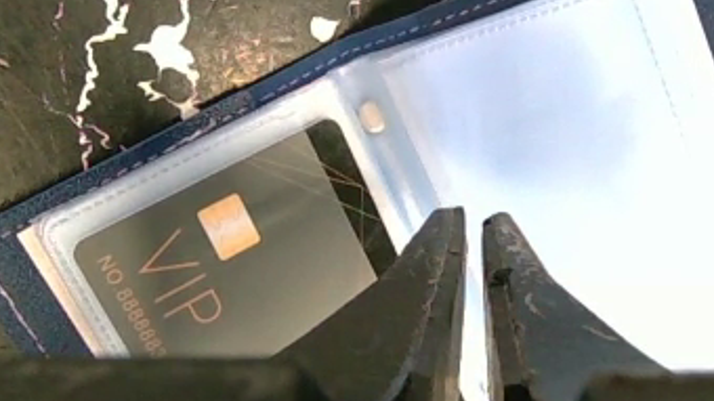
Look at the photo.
Q: Suppose a hand presses on the camera-view right side of the black VIP credit card seen at 238,263 and shoves it sideways; will the black VIP credit card seen at 238,263 go toward the gripper or away from the gripper?
A: Away from the gripper
Q: If you cut the picture in two and binned the half with the part of the card holder seen at 593,97, which half, left or right, did you bin?
A: Right
